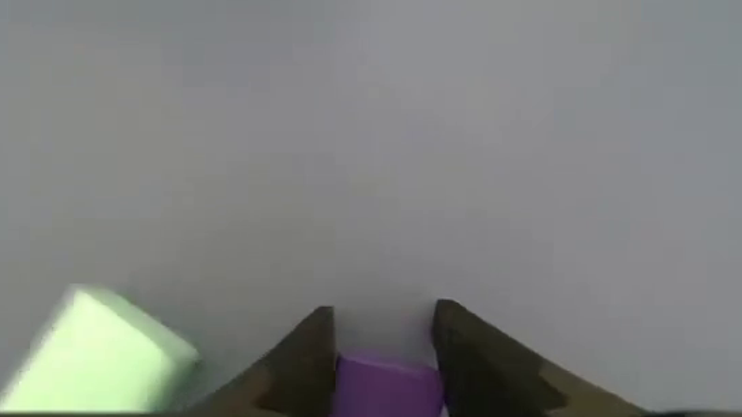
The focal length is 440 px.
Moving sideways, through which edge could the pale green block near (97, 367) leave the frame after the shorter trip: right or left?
left
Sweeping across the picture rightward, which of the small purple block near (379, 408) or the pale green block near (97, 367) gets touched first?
the pale green block
